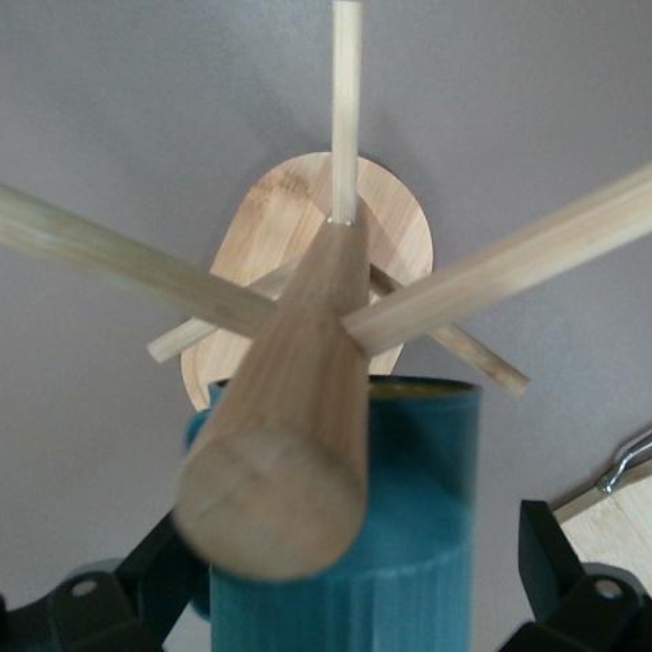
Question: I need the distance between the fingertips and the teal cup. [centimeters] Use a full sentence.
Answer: Right now, the teal cup is 5.5 cm from the gripper tips.

